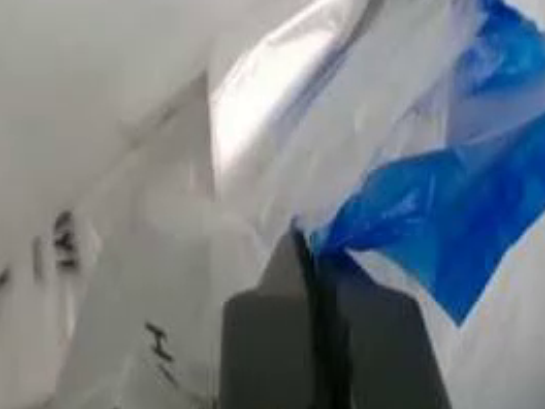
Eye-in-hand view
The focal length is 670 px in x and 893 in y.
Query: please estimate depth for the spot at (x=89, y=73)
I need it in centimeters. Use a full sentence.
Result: The spot at (x=89, y=73) sits 42.9 centimeters from the camera.
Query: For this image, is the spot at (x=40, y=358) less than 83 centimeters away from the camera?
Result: yes
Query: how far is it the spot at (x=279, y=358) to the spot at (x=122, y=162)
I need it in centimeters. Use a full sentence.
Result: The distance of the spot at (x=279, y=358) from the spot at (x=122, y=162) is about 37.0 centimeters.
